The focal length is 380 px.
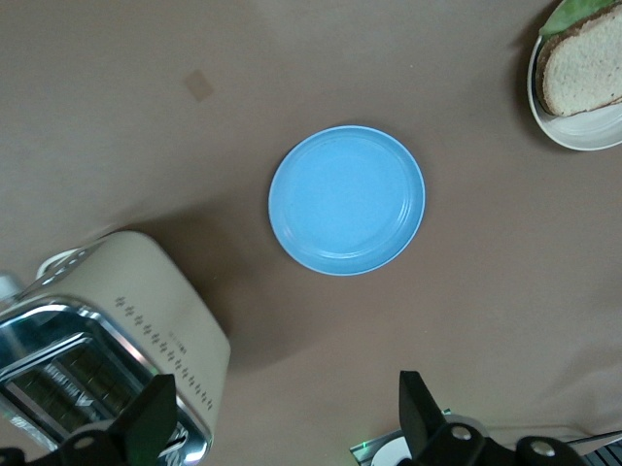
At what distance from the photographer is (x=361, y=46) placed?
0.431 meters

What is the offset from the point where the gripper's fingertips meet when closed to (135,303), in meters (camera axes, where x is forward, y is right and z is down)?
(0.223, -0.174, 0.006)

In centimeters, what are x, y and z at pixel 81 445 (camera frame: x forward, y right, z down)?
(10.1, -6.3, 5.6)

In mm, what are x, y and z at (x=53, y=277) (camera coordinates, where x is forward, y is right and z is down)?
(393, -274, 42)

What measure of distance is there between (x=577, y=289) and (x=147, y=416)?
658mm

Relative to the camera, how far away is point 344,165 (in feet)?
1.553

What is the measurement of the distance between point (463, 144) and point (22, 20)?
52.0 centimetres

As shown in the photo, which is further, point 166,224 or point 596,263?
point 596,263

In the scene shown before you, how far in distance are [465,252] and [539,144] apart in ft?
0.569

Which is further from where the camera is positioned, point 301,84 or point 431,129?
point 431,129

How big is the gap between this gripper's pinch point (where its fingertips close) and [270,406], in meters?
0.519

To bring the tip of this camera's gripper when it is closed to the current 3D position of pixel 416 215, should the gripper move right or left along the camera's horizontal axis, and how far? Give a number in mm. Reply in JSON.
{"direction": "right", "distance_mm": 145}

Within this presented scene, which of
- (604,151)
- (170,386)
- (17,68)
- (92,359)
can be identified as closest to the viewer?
(170,386)

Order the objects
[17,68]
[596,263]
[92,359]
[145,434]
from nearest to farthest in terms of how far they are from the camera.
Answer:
[145,434], [92,359], [17,68], [596,263]

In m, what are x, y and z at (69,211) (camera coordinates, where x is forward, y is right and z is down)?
(0.478, -0.313, -0.033)

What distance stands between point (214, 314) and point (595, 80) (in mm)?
579

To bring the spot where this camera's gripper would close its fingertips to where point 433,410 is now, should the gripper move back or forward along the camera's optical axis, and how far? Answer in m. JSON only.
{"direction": "back", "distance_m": 0.047}

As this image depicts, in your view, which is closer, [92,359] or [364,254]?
[92,359]

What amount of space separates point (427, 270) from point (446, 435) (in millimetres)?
466

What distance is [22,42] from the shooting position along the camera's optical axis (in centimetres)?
40.5

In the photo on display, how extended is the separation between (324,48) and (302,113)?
76mm

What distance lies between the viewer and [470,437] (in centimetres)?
10.1

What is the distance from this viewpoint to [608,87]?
0.452 meters

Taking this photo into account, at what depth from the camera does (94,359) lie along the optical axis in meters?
0.380

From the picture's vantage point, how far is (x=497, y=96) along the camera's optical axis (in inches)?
18.26

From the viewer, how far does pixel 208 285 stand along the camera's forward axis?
53.4 cm

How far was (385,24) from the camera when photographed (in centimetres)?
42.4
